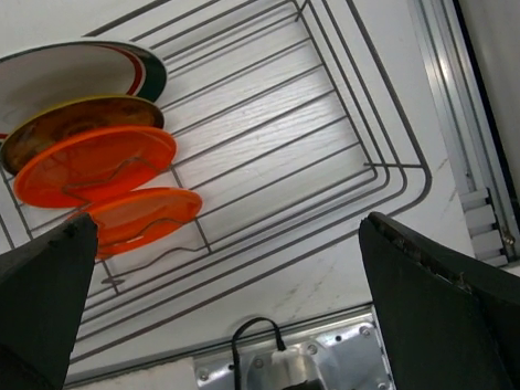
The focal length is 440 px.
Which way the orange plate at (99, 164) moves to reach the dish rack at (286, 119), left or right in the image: right.
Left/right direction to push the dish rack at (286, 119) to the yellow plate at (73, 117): left.
